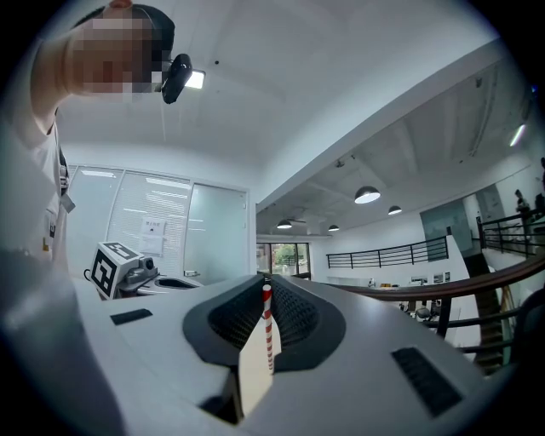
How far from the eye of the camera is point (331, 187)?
4.54 meters

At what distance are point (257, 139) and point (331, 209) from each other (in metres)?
5.40

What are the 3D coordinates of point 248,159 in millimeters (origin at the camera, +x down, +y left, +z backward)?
(-1100, 451, -2440)

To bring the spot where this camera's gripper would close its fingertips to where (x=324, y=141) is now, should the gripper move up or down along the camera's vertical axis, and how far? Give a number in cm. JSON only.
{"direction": "up", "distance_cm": 75.7}

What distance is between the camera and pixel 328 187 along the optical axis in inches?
174.43

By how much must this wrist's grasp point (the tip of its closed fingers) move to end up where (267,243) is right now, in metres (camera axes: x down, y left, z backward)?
(1.378, 0.143, -6.224)

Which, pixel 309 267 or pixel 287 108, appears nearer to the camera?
pixel 287 108

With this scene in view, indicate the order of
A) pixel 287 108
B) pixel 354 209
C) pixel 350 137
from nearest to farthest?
pixel 350 137, pixel 287 108, pixel 354 209

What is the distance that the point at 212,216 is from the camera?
1.86 metres

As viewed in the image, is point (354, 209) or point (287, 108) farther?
point (354, 209)

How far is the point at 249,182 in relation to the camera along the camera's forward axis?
2.31m

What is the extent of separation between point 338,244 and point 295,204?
149.68 inches

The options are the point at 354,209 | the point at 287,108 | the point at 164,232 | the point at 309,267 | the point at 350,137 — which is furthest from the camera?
the point at 309,267

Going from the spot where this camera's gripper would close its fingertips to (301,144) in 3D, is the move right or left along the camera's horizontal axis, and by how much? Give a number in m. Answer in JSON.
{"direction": "right", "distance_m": 0.383}

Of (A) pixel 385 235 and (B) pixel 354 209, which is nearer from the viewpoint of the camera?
(A) pixel 385 235

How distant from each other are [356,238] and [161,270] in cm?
768.5

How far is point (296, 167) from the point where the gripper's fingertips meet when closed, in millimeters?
1512

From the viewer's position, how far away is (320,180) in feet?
13.75

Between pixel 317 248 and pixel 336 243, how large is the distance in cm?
119.5

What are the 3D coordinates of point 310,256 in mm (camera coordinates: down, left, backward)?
(2467, -2310, -7125)

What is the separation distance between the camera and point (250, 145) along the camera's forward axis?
258.4 cm

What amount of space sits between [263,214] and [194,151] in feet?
13.32

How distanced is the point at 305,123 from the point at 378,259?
6.80 m

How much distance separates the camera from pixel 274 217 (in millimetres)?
5914

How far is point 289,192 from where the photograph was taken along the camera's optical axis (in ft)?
15.71

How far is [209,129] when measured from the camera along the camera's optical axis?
215.9 centimetres

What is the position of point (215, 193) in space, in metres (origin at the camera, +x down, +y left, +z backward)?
(-0.336, 0.898, -1.963)
